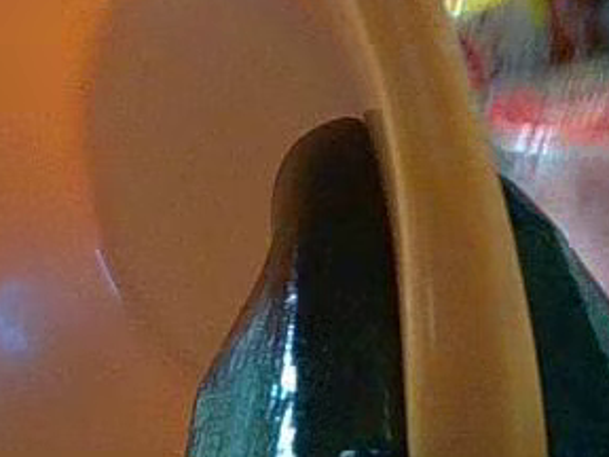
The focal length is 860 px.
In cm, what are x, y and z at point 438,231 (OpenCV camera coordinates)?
(0.9, 0.0, 5.9)

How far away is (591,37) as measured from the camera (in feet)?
1.293

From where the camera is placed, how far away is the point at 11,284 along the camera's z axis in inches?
7.29

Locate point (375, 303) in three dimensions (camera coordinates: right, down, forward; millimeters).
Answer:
(5, 5, 64)

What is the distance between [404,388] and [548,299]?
14 millimetres

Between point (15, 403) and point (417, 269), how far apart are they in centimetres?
14.7

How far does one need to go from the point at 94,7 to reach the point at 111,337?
67 millimetres

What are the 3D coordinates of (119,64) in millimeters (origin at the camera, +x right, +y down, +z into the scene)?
(-34, -30, 158)

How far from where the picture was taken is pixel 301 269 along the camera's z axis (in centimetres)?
6.7

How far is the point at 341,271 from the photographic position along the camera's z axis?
0.066 metres

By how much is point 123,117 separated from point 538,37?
0.264m

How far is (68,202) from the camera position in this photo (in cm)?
17.9

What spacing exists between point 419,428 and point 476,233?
1.4 centimetres

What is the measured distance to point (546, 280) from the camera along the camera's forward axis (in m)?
0.068

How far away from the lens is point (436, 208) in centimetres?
5.9

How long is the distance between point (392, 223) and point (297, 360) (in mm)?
14

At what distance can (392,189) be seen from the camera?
0.063 metres

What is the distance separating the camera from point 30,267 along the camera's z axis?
0.603ft
